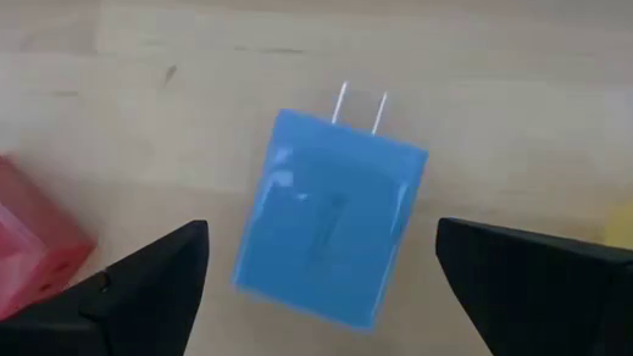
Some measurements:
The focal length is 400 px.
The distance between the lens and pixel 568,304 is 6.8 centimeters.
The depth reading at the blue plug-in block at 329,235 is 11.1 centimeters.
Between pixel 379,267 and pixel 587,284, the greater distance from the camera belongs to pixel 379,267.
